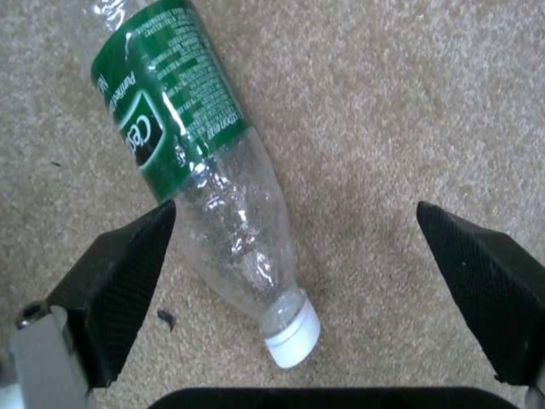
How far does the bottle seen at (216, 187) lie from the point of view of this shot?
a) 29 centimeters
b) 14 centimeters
b) 14 centimeters
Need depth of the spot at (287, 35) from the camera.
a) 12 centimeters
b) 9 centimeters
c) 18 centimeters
c) 18 centimeters
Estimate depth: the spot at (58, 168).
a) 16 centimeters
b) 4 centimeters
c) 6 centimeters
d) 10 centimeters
a) 16 centimeters
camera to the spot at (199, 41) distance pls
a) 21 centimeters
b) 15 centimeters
b) 15 centimeters
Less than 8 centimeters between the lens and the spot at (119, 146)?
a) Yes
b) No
b) No
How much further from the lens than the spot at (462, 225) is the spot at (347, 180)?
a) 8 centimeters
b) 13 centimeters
a) 8 centimeters
